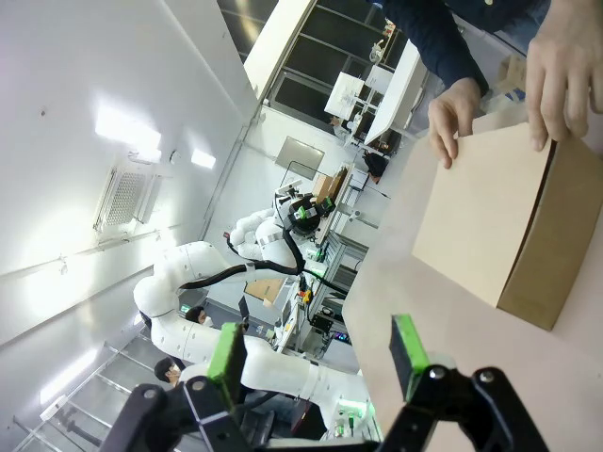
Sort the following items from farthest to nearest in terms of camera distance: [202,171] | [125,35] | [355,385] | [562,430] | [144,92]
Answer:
[202,171] → [144,92] → [125,35] → [355,385] → [562,430]

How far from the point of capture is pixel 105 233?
267.5 cm

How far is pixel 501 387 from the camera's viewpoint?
83 millimetres

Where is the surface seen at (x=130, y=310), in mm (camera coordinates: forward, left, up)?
(3784, 2147, -980)

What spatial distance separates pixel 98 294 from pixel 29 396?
49.66 inches

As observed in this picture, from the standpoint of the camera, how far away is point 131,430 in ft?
0.246

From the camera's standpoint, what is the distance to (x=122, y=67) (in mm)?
1891

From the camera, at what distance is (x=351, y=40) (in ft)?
17.830

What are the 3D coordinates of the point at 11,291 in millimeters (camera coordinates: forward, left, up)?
(1573, 1862, -382)

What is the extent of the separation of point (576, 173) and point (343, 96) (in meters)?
4.634

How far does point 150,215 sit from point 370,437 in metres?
3.204

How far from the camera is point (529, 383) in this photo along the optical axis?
25.6 cm

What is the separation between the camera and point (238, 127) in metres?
5.330

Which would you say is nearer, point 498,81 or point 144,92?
point 498,81

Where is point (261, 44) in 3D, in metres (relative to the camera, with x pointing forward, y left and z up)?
(5.338, 0.723, 3.311)

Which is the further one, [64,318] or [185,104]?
[185,104]

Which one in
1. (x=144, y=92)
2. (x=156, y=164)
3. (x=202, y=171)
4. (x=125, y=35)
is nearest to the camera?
(x=125, y=35)

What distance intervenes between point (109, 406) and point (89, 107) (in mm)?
2646

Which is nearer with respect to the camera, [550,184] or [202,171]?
[550,184]

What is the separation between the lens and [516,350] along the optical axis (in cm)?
29.8

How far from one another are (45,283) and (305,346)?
79.49 inches

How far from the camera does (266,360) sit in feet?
2.527

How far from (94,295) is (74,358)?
2.384 feet
